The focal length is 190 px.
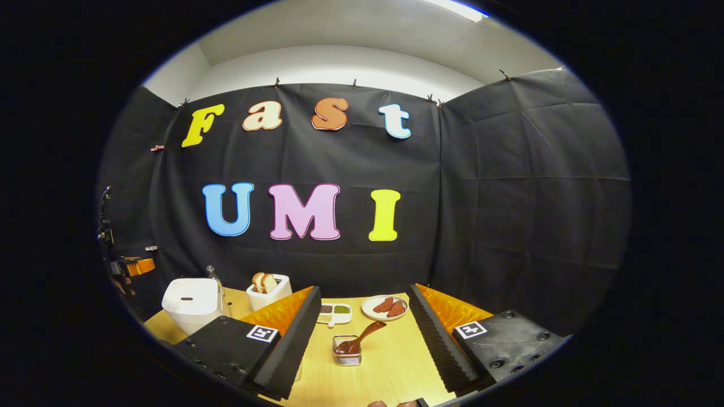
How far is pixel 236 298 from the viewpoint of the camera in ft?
2.127

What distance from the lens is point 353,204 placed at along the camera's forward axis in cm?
92.4

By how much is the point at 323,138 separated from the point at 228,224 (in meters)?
0.749

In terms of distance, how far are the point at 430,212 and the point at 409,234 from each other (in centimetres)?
19.7

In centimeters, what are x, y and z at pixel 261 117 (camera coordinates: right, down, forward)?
(-59.8, -59.9, 81.8)

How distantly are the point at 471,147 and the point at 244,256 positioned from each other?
4.711 feet

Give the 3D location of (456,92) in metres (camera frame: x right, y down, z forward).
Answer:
(0.880, -1.226, 1.194)

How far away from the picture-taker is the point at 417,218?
3.278 feet

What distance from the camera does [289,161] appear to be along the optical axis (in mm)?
862

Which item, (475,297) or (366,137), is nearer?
(475,297)

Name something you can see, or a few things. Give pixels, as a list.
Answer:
- small wire-mesh chopstick holder (346, 357)

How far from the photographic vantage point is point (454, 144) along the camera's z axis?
957mm

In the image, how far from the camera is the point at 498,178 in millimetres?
691

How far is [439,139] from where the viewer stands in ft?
3.491

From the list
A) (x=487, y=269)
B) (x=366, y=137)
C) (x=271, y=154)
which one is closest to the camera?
(x=487, y=269)

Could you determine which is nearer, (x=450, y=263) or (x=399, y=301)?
(x=399, y=301)

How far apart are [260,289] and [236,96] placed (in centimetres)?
127.2

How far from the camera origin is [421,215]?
3.296 ft
